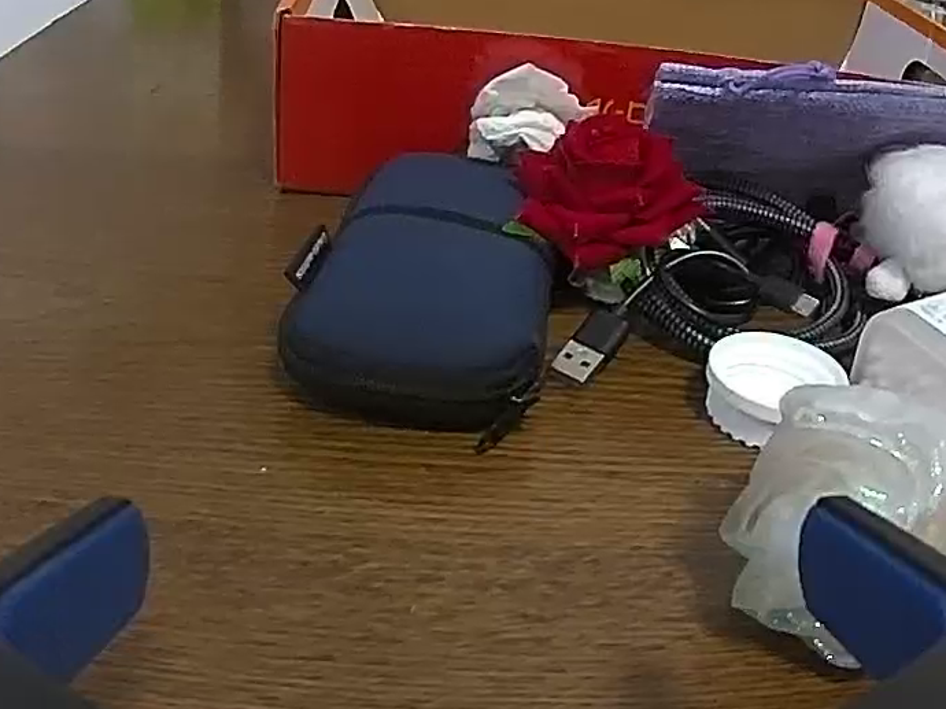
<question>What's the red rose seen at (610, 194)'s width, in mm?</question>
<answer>52 mm.</answer>
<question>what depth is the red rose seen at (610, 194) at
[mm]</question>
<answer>320 mm.</answer>
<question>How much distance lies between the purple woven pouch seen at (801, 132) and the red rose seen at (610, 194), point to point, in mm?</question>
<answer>79 mm.</answer>
